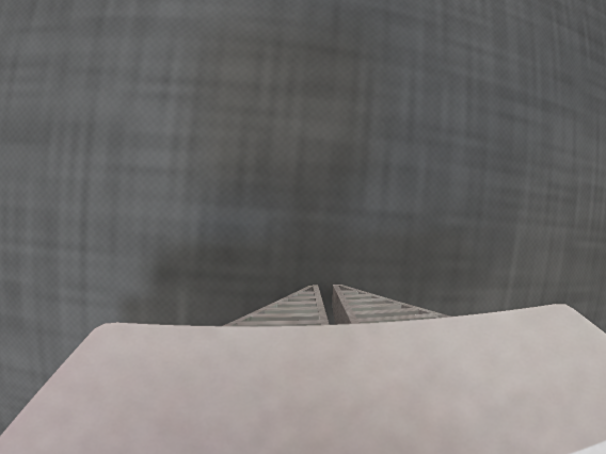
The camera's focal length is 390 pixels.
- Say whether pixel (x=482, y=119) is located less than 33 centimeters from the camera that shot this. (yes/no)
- yes
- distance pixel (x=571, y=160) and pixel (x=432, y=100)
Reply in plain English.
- Roughly 7.7 centimeters in a straight line.
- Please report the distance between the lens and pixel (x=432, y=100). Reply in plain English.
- Roughly 13.1 centimeters.
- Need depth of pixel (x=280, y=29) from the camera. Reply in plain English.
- It's 11.9 centimeters away.
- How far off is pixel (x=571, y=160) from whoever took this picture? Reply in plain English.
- I'd say 14.6 centimeters.
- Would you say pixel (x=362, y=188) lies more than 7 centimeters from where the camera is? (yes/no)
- yes
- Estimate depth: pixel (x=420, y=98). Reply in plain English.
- 13.0 centimeters, roughly.
